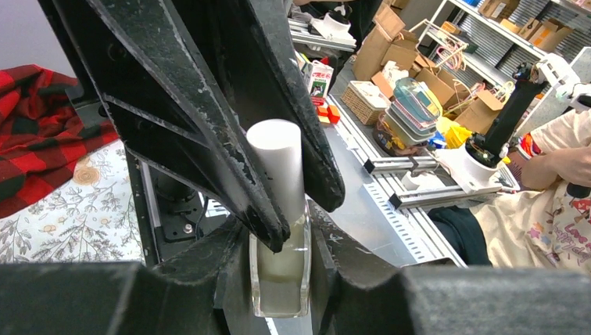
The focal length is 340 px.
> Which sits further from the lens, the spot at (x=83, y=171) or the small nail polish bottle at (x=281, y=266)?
spot at (x=83, y=171)
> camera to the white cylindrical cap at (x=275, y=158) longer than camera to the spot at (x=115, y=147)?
no
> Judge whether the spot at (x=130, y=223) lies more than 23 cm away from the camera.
yes
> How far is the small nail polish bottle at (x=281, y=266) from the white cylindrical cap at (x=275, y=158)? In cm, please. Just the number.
3.7
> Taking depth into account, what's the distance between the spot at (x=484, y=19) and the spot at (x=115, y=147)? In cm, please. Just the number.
419.0
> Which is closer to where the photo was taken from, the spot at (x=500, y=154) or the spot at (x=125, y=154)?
spot at (x=125, y=154)
